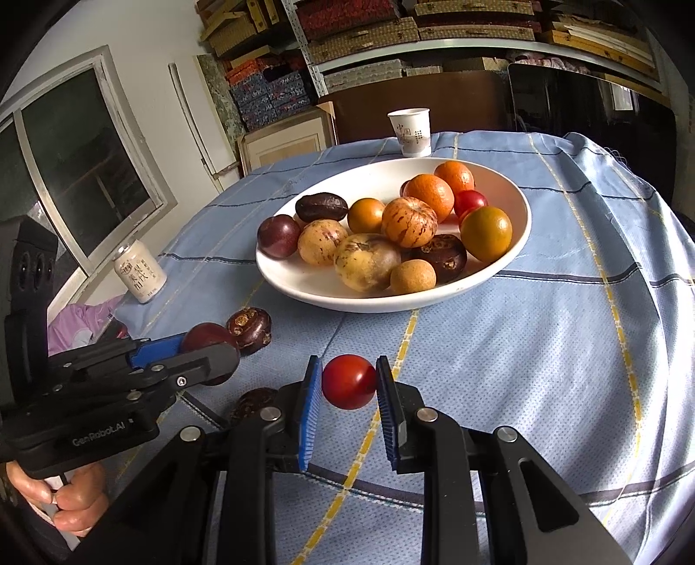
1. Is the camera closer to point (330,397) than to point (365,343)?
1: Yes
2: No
1
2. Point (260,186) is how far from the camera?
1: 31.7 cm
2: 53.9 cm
2
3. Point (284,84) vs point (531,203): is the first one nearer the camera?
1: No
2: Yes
1
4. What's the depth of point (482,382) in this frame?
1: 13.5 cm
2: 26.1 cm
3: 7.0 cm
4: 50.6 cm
1
